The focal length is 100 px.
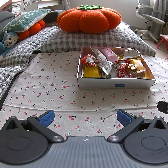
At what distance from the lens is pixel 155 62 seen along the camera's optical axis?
0.378 metres

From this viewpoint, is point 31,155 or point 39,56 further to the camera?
point 39,56

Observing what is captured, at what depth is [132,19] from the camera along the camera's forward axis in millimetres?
1648

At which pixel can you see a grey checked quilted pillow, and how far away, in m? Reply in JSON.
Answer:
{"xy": [92, 40], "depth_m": 0.435}

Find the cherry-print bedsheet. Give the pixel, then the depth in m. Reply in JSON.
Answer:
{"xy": [47, 93], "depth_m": 0.299}

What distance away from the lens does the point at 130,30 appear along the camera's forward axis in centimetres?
53.5

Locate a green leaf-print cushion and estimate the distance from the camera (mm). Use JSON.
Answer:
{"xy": [24, 22], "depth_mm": 440}

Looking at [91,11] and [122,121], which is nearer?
[122,121]

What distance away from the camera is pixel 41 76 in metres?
0.357

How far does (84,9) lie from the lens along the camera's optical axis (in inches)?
15.81

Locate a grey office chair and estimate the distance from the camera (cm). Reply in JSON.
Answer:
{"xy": [149, 19], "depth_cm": 107.4}

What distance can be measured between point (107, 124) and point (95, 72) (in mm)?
153

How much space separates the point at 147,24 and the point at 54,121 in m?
2.155

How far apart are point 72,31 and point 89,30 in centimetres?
9.7

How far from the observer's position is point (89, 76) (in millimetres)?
285

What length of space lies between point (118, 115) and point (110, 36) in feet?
1.391

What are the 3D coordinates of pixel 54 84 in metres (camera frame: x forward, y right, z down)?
(0.323, -0.101, 0.001)

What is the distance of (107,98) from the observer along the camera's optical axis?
0.270 metres

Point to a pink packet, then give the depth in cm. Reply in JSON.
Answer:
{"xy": [109, 53], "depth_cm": 33.6}

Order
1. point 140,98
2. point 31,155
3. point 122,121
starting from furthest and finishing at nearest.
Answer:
point 140,98, point 122,121, point 31,155

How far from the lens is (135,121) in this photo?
0.077 meters

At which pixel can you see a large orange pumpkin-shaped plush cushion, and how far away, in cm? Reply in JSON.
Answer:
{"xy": [88, 19], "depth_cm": 36.2}

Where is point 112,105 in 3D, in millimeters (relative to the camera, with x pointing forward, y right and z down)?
(251, 79, 58)
